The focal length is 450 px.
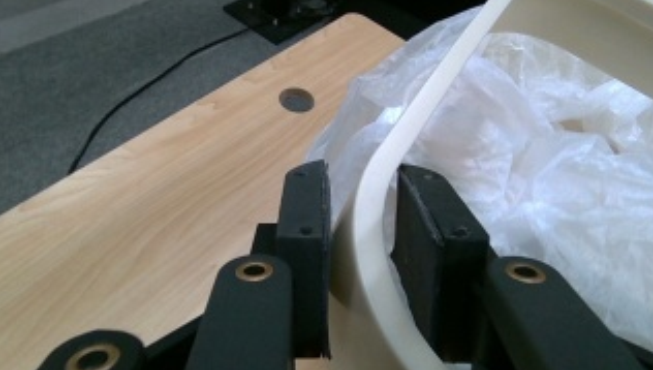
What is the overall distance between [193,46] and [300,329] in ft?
5.615

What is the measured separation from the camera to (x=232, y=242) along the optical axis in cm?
46.9

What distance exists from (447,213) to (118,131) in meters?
1.430

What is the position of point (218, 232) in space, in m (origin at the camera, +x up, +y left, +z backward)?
(-0.050, 0.115, -0.474)

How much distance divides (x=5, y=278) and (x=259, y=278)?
17.49 inches

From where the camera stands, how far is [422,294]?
8.4 centimetres

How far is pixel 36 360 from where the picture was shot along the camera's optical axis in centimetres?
37.1

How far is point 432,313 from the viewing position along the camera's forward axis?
8.0 centimetres

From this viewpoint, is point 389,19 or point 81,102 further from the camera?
point 389,19

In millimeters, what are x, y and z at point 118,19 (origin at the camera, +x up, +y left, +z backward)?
(620, 779, -1653)

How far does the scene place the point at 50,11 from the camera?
5.282 feet

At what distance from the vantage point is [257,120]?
1.897 ft

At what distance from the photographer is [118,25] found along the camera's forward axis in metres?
1.632

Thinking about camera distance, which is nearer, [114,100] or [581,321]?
[581,321]

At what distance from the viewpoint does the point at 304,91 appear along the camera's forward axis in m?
0.629

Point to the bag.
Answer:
[587, 176]

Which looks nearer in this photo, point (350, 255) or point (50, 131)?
point (350, 255)

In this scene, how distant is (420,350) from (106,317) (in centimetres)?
39.8
